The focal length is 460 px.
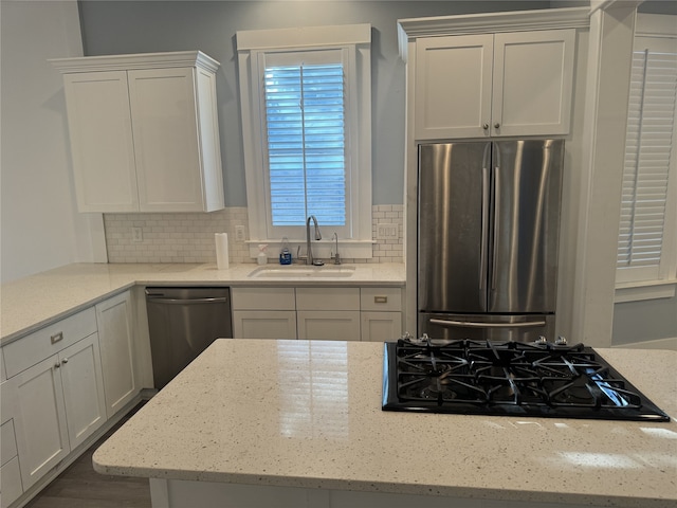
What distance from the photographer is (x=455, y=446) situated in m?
1.08

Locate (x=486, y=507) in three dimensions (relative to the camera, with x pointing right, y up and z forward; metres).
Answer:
(0.35, -0.59, 1.08)

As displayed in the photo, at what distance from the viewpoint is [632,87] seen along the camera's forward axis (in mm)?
3291

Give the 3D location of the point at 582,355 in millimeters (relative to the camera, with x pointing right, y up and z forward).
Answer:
(813, -337, 1541)

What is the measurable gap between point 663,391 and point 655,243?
2671 mm

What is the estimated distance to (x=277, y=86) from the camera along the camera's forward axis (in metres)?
3.34

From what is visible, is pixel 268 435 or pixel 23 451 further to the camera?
pixel 23 451

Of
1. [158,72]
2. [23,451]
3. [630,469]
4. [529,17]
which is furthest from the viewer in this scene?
[158,72]

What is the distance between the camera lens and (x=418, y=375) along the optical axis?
1.42 metres

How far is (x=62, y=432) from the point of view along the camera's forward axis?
241 cm

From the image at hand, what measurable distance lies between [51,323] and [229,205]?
1566 millimetres

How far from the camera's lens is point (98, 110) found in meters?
3.17

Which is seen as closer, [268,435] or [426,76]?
[268,435]

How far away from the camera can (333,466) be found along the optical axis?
102 centimetres

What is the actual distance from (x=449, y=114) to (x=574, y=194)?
874 mm

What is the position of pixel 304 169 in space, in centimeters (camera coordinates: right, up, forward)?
(-25, 62, 342)

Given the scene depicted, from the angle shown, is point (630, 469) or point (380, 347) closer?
point (630, 469)

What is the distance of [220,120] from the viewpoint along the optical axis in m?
3.47

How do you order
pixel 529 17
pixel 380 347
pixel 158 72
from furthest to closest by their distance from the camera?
pixel 158 72, pixel 529 17, pixel 380 347

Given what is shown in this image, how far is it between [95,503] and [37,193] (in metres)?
2.24

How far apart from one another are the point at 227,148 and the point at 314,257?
106 centimetres

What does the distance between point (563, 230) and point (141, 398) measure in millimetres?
3007

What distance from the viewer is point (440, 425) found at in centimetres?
117
